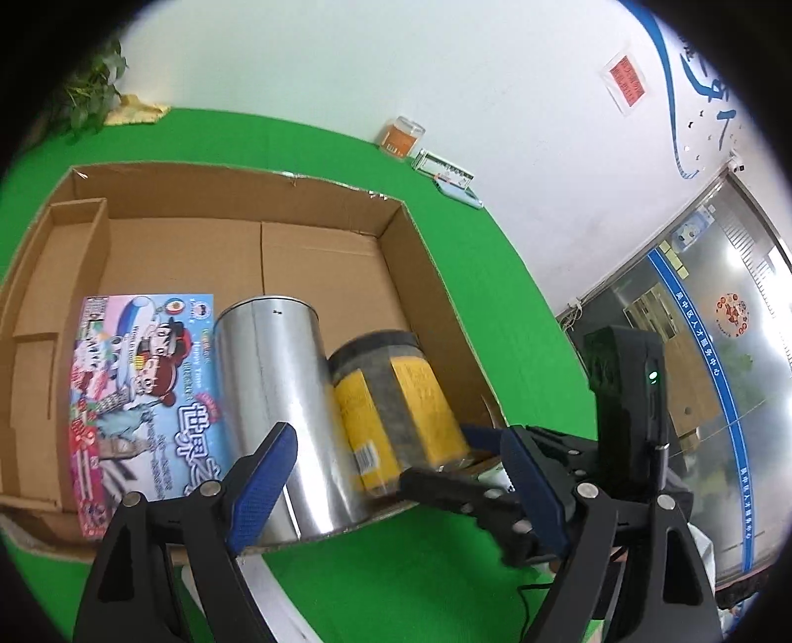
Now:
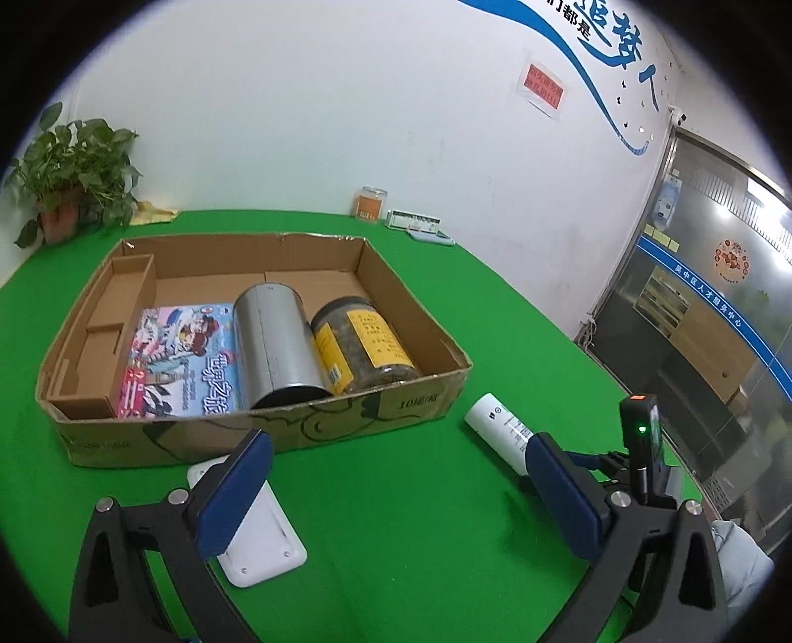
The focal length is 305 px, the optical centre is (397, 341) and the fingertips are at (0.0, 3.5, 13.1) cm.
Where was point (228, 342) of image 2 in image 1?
[207, 377]
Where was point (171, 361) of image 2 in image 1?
[127, 415]
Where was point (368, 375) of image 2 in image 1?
[423, 468]
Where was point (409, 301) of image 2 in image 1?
[451, 320]
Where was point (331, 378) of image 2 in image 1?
[357, 462]
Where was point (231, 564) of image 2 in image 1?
out of view
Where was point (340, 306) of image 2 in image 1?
[379, 346]
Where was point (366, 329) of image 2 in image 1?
[418, 393]
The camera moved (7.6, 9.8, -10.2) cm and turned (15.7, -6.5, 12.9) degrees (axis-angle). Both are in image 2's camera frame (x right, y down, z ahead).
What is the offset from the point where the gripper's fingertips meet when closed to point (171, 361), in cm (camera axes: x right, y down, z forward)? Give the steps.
Same point in image 1: (127, 415)
Lens distortion: too large to triangulate
Estimated depth ≈ 22.7 cm
Right of the camera ≈ -21.2 cm
Down from the camera ≈ 1.9 cm
From the fingertips = (right, down, depth) − fingertips = (-21.2, 1.9, 22.7) − (0.0, 3.5, 13.1) = (-21.2, -1.6, 9.6) cm
Between the fingers? no
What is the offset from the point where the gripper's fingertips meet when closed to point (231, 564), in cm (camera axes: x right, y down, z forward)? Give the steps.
Same point in image 1: out of view, so can't triangulate
Estimated depth ≈ 13.7 cm
Right of the camera ≈ -10.9 cm
Down from the camera ≈ 14.5 cm
From the fingertips = (right, down, depth) − fingertips = (-10.9, 14.5, 13.7) − (0.0, 3.5, 13.1) = (-10.9, 11.0, 0.6) cm
Between the fingers? no
